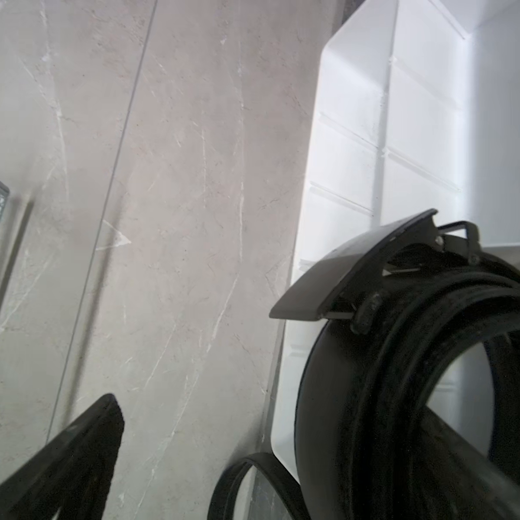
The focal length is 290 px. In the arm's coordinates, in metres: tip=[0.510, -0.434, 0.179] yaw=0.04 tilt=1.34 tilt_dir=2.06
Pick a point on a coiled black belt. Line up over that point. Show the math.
Coiled black belt: at (378, 382)
Where the gripper would land: (294, 419)
Gap right in the image ≈ 0.035 m
Gap up in the image ≈ 0.006 m
Image right, in the arm's axes = (cos(yaw), sin(yaw)) = (cos(0.04), sin(0.04)) = (0.999, 0.040)
Image up, in the arm's axes = (-sin(yaw), cos(yaw)) = (-0.040, 0.999)
Move = gap right · image right + gap up · image up = 0.035 · (0.999, 0.040) + 0.006 · (-0.040, 0.999) = (0.035, 0.007) m
New position = tip + move = (0.510, -0.434) + (0.035, 0.007) = (0.545, -0.427) m
Length of the move = √(0.035² + 0.007²) = 0.036 m
Lined up already (within 0.02 m)? 0.036 ≥ 0.02, so no
